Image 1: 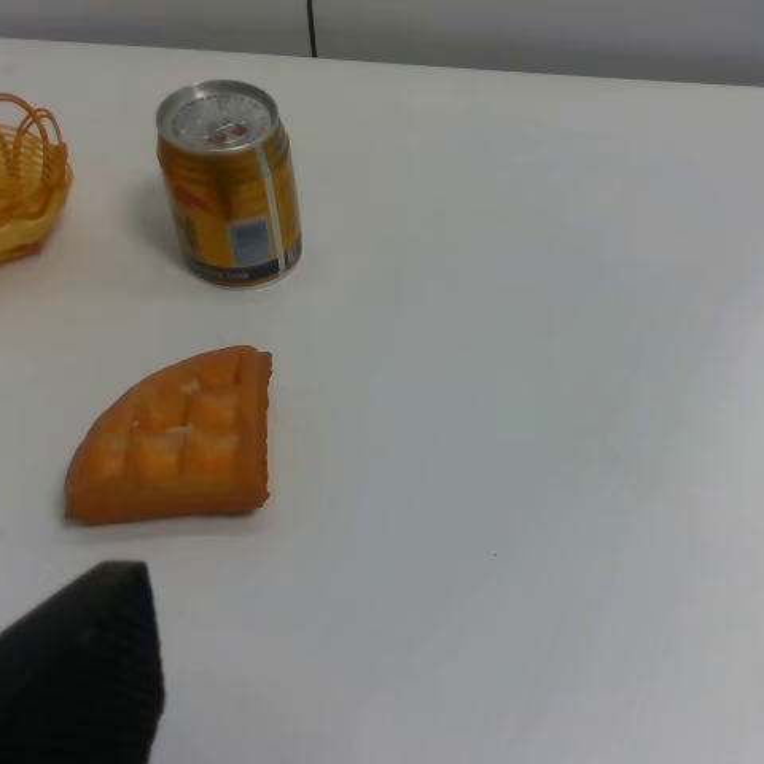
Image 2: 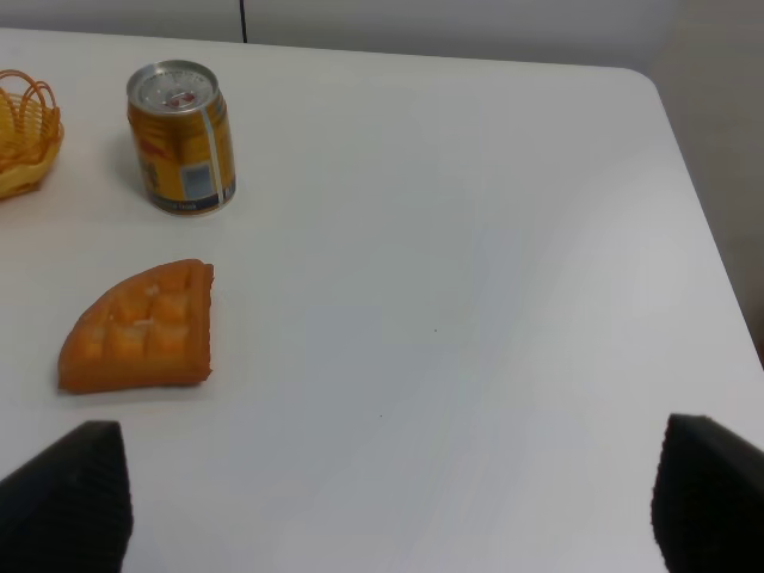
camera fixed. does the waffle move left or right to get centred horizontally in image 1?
right
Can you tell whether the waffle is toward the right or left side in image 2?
left
